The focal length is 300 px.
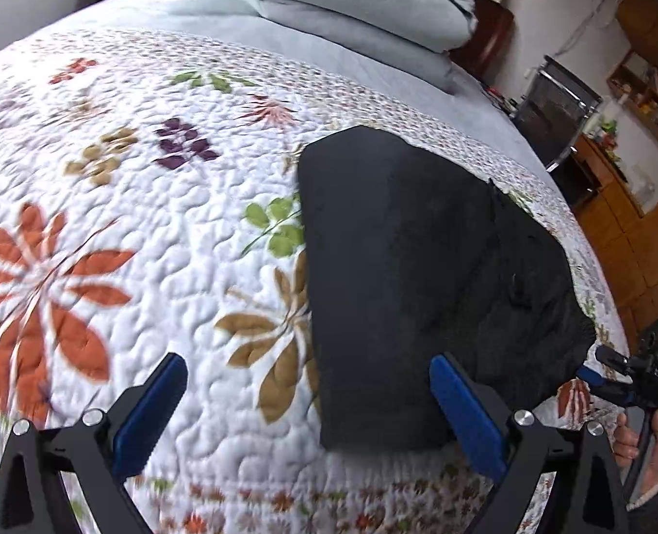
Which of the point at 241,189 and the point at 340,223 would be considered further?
the point at 241,189

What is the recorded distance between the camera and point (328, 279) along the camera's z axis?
6.52 inches

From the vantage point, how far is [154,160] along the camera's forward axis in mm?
228

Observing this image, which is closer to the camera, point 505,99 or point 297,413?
point 297,413

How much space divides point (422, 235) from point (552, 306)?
0.177 metres

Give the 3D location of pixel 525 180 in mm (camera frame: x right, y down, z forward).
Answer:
(519, -230, 649)

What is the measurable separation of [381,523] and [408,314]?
146mm

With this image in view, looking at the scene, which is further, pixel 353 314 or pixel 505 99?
pixel 505 99

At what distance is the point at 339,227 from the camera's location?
18.3cm

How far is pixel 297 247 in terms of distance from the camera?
237mm

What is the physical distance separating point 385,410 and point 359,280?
0.219 ft

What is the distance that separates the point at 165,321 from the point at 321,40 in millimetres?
828

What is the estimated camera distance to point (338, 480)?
0.150m

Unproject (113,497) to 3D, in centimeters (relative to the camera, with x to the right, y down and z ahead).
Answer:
(-4.3, 4.7, 3.6)

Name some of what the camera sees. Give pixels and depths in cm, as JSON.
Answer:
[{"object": "folded pants", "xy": [403, 286], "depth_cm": 15.1}, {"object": "quilt", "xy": [137, 208], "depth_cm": 19.4}]

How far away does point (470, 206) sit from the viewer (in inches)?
8.80

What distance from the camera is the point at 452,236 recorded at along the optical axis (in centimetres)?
19.7

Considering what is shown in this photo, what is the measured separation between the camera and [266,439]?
14.8cm
